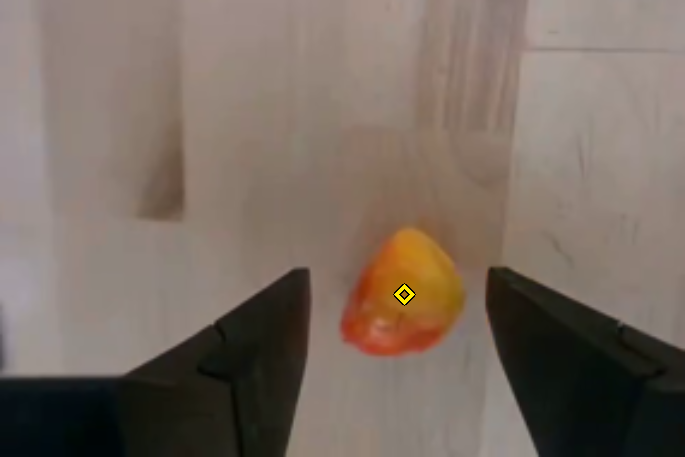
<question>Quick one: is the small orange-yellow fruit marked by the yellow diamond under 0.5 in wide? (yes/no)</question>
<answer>No</answer>
